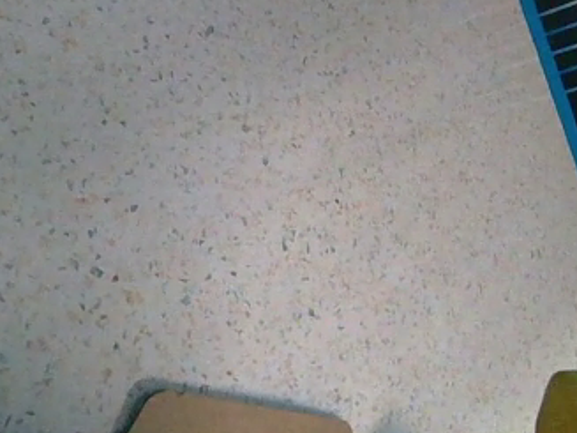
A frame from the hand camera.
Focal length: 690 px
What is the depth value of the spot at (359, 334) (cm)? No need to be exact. Somewhere near 33 centimetres.
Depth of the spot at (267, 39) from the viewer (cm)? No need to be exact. Maybe 32 centimetres.
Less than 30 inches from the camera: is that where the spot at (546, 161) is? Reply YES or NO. YES
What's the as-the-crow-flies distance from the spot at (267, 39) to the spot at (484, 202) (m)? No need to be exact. Approximately 0.21 metres.
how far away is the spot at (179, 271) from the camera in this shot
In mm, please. Estimated at 251 millimetres.
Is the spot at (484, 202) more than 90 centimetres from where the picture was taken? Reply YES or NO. NO
